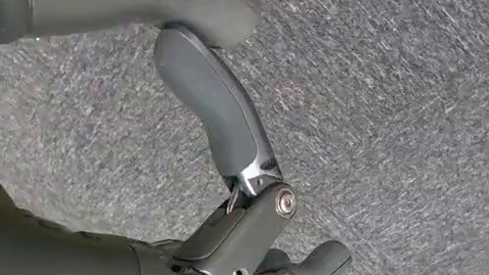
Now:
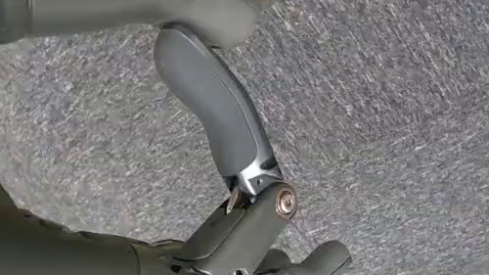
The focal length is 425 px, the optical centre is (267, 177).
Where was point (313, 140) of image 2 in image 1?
[337, 121]
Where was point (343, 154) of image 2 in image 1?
[371, 129]
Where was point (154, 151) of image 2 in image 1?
[180, 159]
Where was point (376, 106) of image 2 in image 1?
[397, 73]
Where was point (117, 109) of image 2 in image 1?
[139, 123]
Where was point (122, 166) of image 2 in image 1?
[152, 181]
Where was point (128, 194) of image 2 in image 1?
[162, 207]
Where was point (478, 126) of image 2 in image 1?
out of view
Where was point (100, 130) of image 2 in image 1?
[125, 148]
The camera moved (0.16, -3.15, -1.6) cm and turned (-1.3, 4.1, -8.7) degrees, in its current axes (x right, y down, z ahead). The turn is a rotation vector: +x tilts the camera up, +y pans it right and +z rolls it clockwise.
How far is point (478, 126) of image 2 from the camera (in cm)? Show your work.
Match in image 1: out of view, so can't triangulate
Depth by eye ≈ 63.7 cm
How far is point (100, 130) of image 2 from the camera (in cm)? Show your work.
Match in image 1: (125, 148)
Lens distortion: small
Without the rotation = (125, 148) rotated by (1.3, -4.1, 8.7) degrees = (97, 113)
Parallax in y = 113 - 130 = -17 px
Pixels from centre = 113 - 177 = -64 px
Depth = (focal length × move down - pixels from centre × move ahead) / parallax = (425 × (-3.15) - (-64) × (-1.6)) / (-17) = (-1338.75 - 102.4) / (-17) = -1441.15 / (-17) = 84.8 cm
